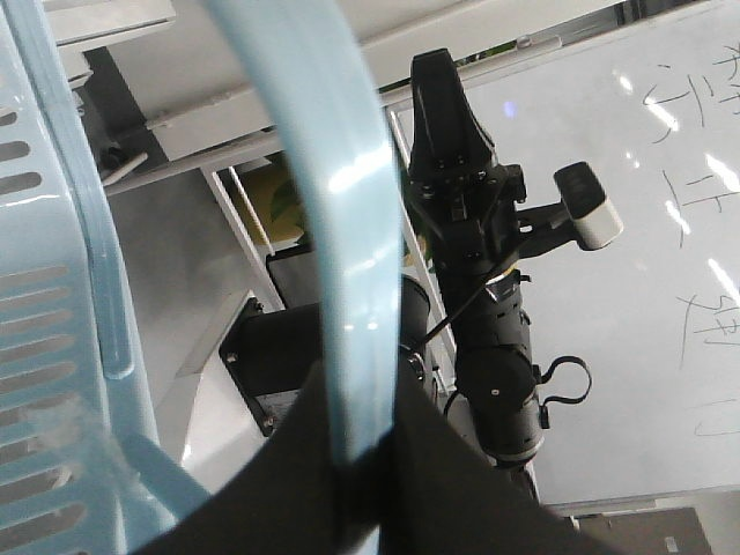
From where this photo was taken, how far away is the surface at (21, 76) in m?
0.231m.

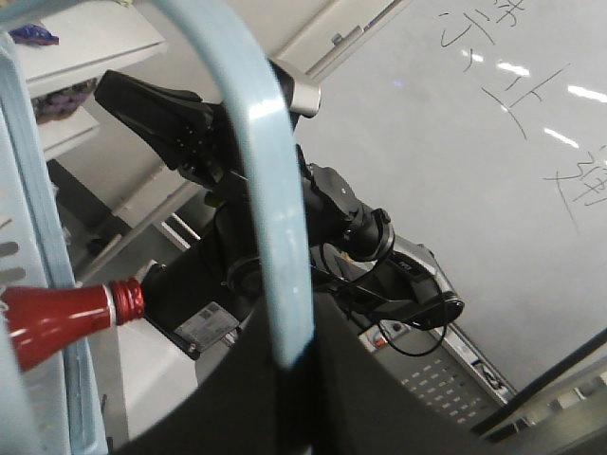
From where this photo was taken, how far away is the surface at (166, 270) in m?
0.494m.

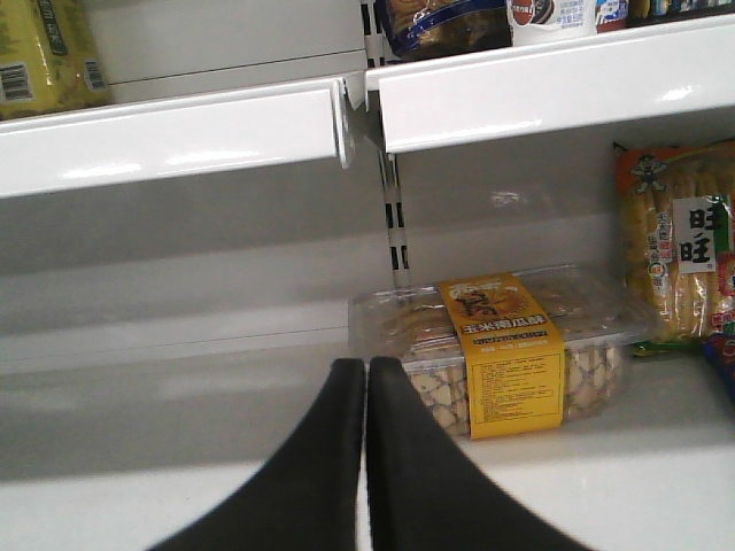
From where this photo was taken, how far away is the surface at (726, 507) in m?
0.356m.

